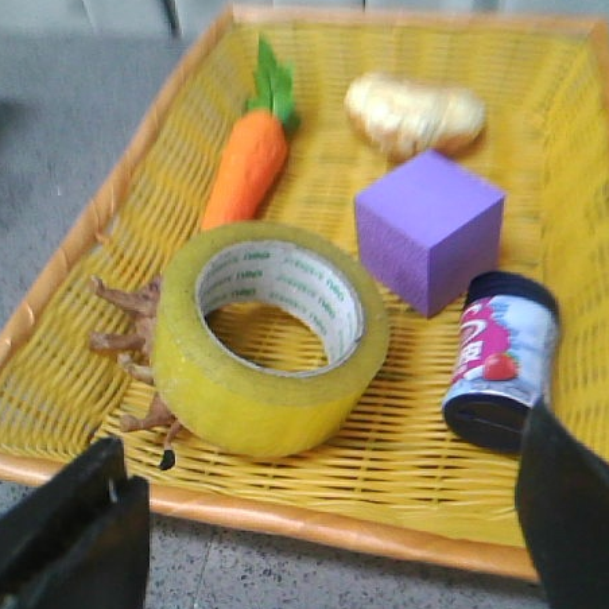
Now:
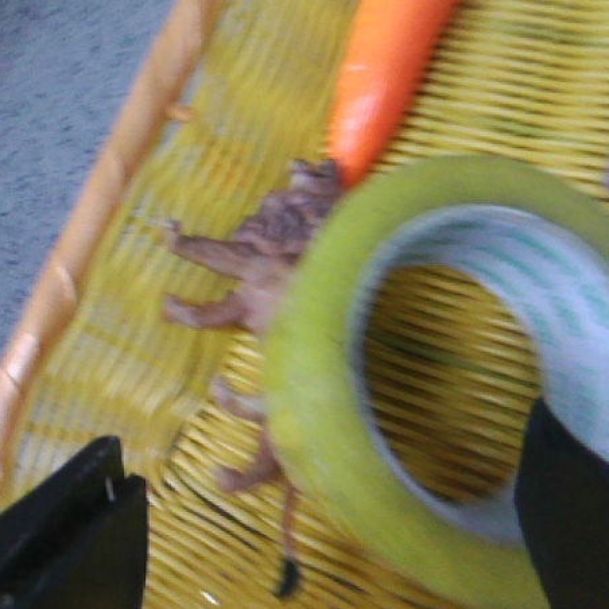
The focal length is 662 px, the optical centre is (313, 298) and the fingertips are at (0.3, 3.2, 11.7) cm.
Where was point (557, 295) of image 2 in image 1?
[320, 297]
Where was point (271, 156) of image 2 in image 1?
[158, 267]
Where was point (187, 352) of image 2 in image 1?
[103, 371]
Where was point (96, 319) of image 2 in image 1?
[45, 339]
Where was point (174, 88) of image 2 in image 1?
[100, 225]
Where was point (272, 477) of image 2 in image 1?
[161, 425]
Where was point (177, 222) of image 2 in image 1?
[100, 279]
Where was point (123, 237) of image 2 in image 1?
[65, 297]
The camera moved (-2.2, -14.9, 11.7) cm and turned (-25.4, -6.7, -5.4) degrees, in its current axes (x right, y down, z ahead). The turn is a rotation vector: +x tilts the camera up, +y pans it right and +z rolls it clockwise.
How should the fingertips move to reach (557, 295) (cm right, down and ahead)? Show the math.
Match in image 1: (320, 297)
Lens distortion: small
Corrected for the turn = (320, 297) rotated by (25.4, 6.7, 5.4) degrees = (419, -14)
Disparity in y = -14 - 295 = -309 px
Pixels from centre = -14 - 298 = -312 px
Depth = (focal length * move down - pixels from centre * move ahead) / disparity = (662 * (-14.9) - (-312) * 11.7) / (-309) = (-9863.8 - (-3650.4)) / (-309) = -6213.4 / (-309) = 20.1 cm
Right of the camera = (x - centre x) * depth / focal length = (557 - 313) * 20.1 / 662 = 7.4 cm
Down from the camera = (y - centre y) * depth / focal length = (295 - 298) * 20.1 / 662 = -0.1 cm
Offset = (right, down, depth) - fingertips = (7.4, -0.1, 20.1) - (0.3, 3.2, 11.7) = (7.1, -3.3, 8.4) cm
Between the fingers? no
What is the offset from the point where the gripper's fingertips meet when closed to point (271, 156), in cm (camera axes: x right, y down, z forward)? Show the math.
Match in image 1: (158, 267)
Lens distortion: small
Corrected for the turn = (158, 267) rotated by (25.4, 6.7, 5.4) degrees = (243, -64)
Disparity in y = -64 - 156 = -220 px
Pixels from centre = -64 - 298 = -362 px
Depth = (focal length * move down - pixels from centre * move ahead) / disparity = (662 * (-14.9) - (-362) * 11.7) / (-220) = (-9863.8 - (-4235.4)) / (-220) = -5628.4 / (-220) = 25.6 cm
Right of the camera = (x - centre x) * depth / focal length = (271 - 313) * 25.6 / 662 = -1.6 cm
Down from the camera = (y - centre y) * depth / focal length = (156 - 298) * 25.6 / 662 = -5.5 cm
Offset = (right, down, depth) - fingertips = (-1.6, -5.5, 25.6) - (0.3, 3.2, 11.7) = (-1.9, -8.7, 13.9) cm
Between the fingers? no
